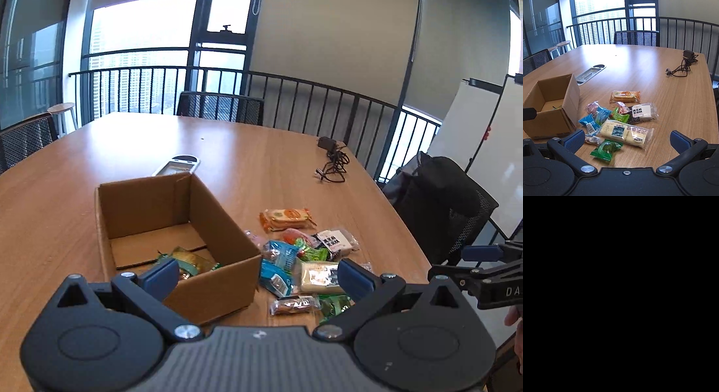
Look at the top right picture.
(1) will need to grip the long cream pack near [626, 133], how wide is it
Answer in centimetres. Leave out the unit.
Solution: 5
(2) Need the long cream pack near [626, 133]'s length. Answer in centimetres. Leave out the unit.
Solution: 13
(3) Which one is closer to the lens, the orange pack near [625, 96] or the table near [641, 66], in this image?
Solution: orange pack
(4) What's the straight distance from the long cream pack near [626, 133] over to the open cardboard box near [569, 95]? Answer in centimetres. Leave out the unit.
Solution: 19
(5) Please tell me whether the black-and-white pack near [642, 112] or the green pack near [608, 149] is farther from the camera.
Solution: black-and-white pack
